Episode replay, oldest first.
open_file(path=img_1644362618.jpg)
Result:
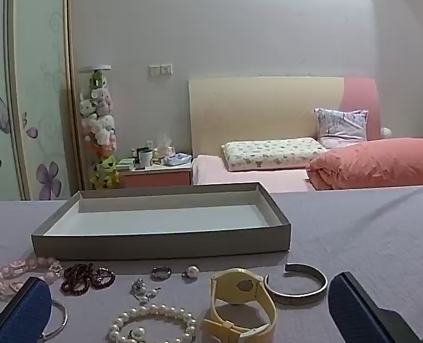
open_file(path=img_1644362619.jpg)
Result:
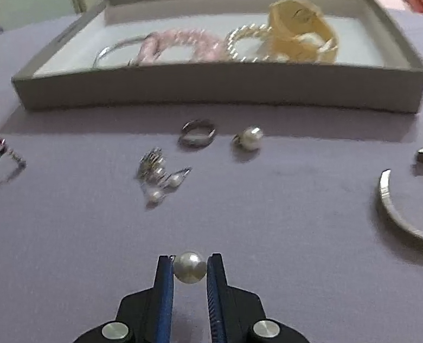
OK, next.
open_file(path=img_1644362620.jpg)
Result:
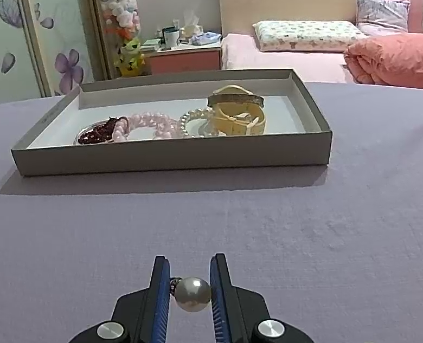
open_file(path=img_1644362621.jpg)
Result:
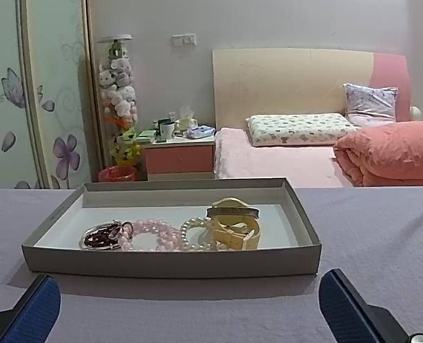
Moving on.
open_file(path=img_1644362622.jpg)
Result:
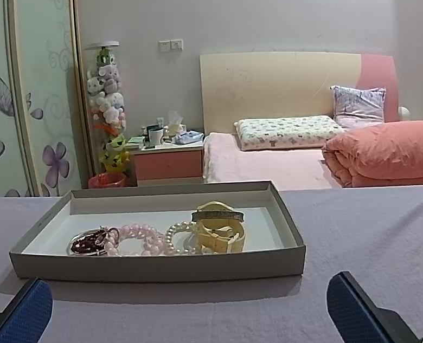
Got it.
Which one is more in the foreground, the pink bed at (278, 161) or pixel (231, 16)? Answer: The pink bed at (278, 161).
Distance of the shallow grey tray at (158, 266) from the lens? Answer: 0.32 metres.
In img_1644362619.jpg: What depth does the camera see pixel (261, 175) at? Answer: 0.18 metres.
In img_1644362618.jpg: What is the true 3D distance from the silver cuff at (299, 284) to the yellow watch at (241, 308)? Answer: 0.07 metres.
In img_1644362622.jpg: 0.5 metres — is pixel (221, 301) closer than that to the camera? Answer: Yes.
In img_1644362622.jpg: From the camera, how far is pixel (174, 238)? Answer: 0.42 metres.
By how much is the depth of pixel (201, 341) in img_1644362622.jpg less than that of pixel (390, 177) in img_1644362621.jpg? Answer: 0.90 metres.
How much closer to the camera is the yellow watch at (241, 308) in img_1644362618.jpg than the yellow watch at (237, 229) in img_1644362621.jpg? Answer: 0.10 metres.
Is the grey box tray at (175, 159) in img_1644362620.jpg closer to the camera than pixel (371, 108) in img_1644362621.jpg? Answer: Yes.
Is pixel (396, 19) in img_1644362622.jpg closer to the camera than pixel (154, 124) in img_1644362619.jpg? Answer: No.
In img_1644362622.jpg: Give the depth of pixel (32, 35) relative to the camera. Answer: 1.58 metres.
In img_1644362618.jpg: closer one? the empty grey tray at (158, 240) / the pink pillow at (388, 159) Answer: The empty grey tray.
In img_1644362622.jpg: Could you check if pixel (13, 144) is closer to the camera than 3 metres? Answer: Yes.
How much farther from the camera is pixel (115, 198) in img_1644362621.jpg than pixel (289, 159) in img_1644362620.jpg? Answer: 0.21 metres.
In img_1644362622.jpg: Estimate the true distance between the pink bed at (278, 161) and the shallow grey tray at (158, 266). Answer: 1.46 metres.
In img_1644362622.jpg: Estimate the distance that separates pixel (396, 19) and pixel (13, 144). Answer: 2.74 metres.
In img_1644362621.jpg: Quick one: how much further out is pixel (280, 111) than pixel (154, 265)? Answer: 1.94 metres.
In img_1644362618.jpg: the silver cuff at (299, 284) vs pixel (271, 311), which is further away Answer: The silver cuff at (299, 284).
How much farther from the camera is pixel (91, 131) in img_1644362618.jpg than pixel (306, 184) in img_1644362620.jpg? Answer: 1.94 metres.
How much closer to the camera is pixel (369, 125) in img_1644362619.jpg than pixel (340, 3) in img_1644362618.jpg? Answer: 2.08 metres.
